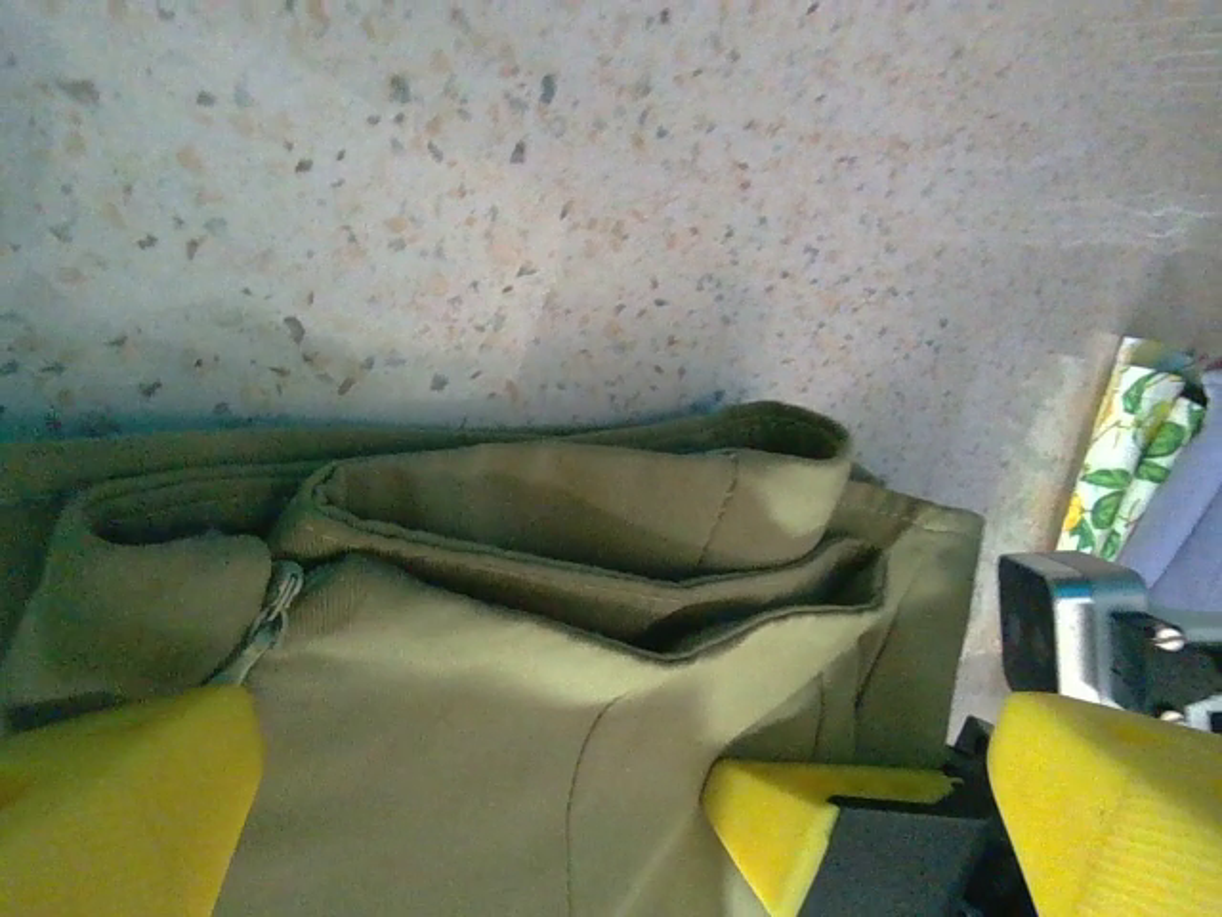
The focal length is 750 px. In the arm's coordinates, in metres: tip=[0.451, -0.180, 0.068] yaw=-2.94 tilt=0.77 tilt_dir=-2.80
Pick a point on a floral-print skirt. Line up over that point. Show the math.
Floral-print skirt: pixel (1127, 449)
Spot straight below the gripper: (456, 607)
Error right in the image ≈ 0.371 m
Error up in the image ≈ -0.069 m (measured in the arm's xy plane; from this camera angle, the point appears above the landing spot)
Image right, in the arm's axes = (cos(yaw), sin(yaw)) = (cos(-2.94), sin(-2.94)) = (-0.980, -0.200)
Image up, in the arm's axes = (-sin(yaw), cos(yaw)) = (0.200, -0.980)
Move = error right · image right + error up · image up = 0.371 · (-0.980, -0.200) + (-0.069) · (0.200, -0.980) = (-0.377, -0.007) m
Target = tip + move = (0.451, -0.180) + (-0.377, -0.007) = (0.074, -0.187) m
Distance to move = √((-0.377)² + (-0.007)²) = 0.377 m
Lined up to begin with (within 0.02 m)? 0.377 ≥ 0.02, so no
